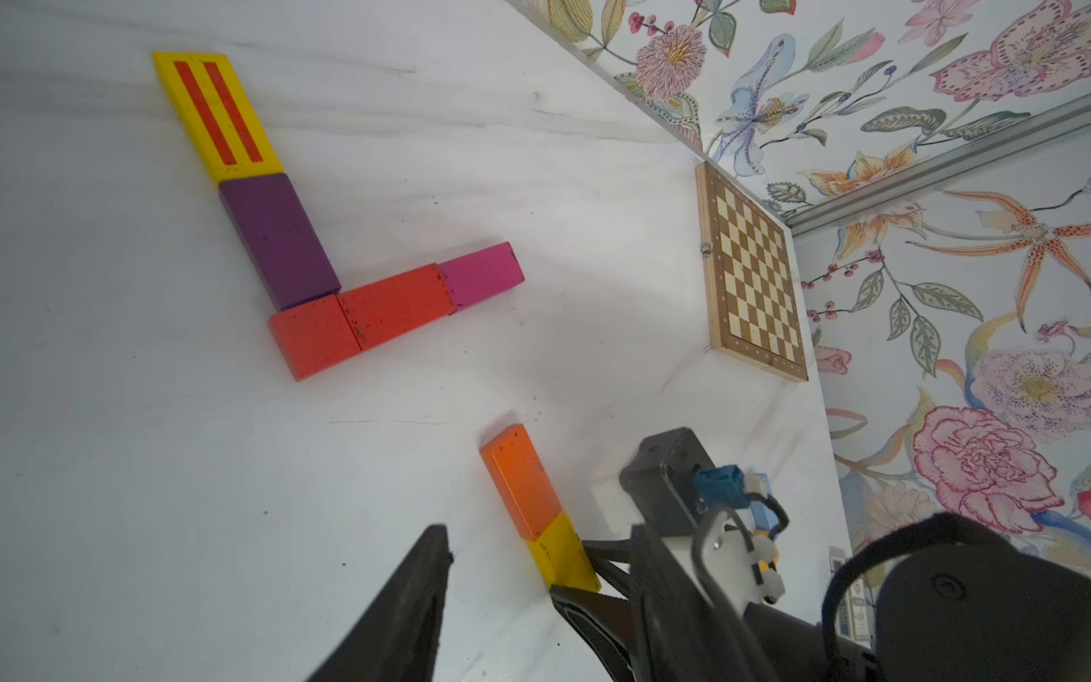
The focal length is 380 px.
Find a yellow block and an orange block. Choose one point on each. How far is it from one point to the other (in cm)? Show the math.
Yellow block: at (202, 86), depth ≈ 17.5 cm
Orange block: at (509, 456), depth ≈ 23.1 cm
Difference in the image plane ≈ 22.2 cm
Depth difference = 23.1 - 17.5 = 5.6 cm
Distance = sqrt(difference in the image plane^2 + depth difference^2) = sqrt(22.2^2 + 5.6^2) = 22.9 cm
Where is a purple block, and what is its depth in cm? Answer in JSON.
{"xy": [263, 204], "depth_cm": 18.1}
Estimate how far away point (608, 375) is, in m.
0.323
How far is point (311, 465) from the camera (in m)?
0.183
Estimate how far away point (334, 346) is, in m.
0.186
